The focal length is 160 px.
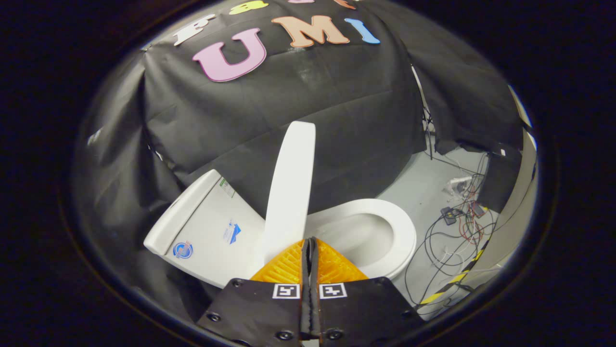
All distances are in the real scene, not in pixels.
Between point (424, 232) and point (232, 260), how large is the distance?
845mm

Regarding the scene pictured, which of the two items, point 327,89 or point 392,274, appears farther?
point 327,89

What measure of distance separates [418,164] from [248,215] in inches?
46.95

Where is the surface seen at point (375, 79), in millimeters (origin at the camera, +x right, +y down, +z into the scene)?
(315, -571, 586)

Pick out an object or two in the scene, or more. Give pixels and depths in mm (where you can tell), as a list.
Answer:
- seat (399, 236): 309 mm
- tank (207, 226): 291 mm
- lid (290, 188)

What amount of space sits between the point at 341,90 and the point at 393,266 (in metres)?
0.74

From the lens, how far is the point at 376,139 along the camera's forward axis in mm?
742

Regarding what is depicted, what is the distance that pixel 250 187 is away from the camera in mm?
672

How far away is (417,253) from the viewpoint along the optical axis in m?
0.56

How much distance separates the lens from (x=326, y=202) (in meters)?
0.83

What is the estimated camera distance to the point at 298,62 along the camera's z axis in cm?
47.4

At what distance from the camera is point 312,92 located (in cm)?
55.9

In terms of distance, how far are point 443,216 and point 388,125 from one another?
0.66 metres

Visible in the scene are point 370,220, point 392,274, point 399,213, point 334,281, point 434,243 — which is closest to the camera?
point 334,281

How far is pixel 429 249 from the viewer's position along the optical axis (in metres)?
0.54

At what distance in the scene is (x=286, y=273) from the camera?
84mm

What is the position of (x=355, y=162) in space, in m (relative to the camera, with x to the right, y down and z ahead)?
(0.216, -0.101, 0.766)

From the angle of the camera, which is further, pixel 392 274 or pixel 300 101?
pixel 300 101
